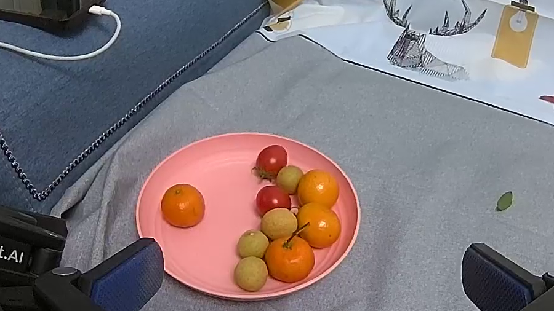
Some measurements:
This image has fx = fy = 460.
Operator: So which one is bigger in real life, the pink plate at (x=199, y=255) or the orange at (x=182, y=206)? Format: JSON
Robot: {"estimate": "pink plate"}
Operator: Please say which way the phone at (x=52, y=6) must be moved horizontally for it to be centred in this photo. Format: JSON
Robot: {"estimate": "right"}
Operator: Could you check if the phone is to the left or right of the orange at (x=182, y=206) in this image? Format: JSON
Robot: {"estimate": "left"}
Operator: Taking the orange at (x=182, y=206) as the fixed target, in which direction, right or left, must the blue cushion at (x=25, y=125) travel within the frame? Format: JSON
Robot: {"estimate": "right"}
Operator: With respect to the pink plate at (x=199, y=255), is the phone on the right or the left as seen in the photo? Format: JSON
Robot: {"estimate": "left"}
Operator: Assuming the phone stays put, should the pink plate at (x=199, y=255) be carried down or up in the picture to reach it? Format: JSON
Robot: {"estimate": "up"}
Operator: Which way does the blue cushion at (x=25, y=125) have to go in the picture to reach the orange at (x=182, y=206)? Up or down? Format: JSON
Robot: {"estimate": "down"}
